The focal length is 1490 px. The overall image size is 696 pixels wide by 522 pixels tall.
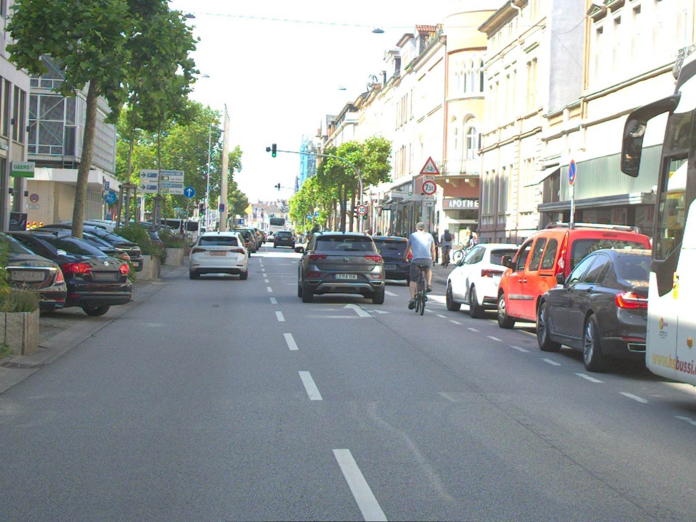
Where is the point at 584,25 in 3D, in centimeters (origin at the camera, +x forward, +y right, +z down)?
(6057, 963, -953)

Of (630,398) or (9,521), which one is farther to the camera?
(630,398)

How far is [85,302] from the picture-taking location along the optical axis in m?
25.0

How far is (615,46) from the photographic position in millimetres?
51015

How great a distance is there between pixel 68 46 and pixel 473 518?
977 inches

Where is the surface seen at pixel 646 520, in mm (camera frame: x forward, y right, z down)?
(8224, 1642, 1423)

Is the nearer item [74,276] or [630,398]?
[630,398]

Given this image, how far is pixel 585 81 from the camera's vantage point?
60.6 metres

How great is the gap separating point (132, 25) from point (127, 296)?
22.2 feet

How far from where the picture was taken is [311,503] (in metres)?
8.67

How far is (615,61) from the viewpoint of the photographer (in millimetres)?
52247

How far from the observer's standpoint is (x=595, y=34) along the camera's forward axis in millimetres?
60588

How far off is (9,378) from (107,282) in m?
9.68

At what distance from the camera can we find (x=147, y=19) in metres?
30.8

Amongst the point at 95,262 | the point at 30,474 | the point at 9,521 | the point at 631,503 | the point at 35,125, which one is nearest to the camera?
the point at 9,521

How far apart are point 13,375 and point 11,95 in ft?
179

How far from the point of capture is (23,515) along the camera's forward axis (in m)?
8.10

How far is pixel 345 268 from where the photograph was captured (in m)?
31.3

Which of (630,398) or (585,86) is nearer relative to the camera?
(630,398)

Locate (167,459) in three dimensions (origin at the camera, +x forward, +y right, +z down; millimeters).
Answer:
(10057, -1219, 1332)

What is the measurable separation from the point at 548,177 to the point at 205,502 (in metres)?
55.6

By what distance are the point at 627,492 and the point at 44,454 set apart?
4.05m

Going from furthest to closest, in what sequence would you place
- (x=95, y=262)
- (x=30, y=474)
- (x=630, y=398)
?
(x=95, y=262)
(x=630, y=398)
(x=30, y=474)
